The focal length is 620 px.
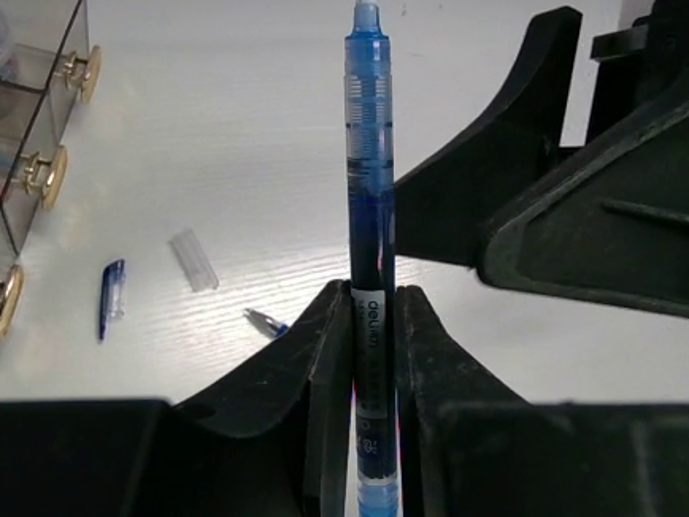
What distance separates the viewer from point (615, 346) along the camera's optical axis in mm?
485

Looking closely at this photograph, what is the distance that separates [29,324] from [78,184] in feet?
0.32

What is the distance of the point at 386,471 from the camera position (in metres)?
0.14

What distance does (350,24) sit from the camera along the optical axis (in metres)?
0.55

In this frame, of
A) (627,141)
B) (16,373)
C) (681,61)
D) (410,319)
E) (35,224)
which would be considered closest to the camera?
(410,319)

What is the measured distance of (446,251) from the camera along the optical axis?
0.20m

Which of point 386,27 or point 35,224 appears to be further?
point 386,27

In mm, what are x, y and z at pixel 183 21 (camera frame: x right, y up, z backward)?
(-127, 188, -494)

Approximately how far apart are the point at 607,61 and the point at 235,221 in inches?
11.00

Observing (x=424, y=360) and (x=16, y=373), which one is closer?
(x=424, y=360)

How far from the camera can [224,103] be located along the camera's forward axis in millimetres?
474

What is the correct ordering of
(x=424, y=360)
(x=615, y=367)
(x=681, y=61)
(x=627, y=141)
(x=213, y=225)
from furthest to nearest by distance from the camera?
(x=615, y=367) → (x=213, y=225) → (x=681, y=61) → (x=627, y=141) → (x=424, y=360)

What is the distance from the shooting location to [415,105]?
529 millimetres

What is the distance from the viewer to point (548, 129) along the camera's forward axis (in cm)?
21.4

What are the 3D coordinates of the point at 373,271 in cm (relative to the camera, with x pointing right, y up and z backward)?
(0.6, -0.3, -13.0)

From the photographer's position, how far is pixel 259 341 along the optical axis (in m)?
0.41

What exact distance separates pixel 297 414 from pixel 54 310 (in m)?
0.35

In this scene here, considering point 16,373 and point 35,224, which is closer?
point 16,373

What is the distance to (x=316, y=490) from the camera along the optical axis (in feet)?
0.27

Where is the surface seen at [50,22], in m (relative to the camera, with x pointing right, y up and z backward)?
(-0.184, 0.148, -0.396)

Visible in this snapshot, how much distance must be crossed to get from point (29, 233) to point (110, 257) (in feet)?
0.16

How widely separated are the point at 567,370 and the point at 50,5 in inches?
17.13
